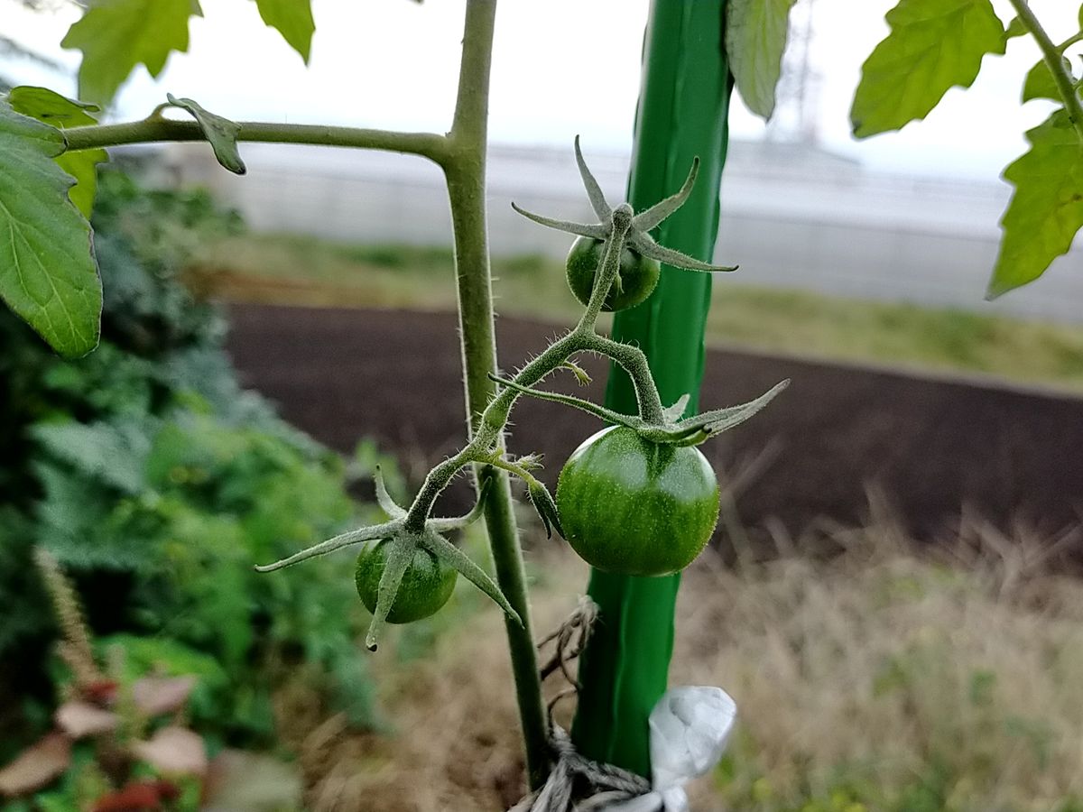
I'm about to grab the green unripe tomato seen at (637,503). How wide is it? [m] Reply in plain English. My estimate is 0.022 metres.
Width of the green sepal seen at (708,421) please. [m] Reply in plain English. About 0.003 metres.
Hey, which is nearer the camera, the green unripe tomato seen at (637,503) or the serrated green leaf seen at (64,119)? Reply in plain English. The nearer one is the green unripe tomato.
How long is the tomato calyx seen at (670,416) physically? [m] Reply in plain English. Roughly 0.037 metres.
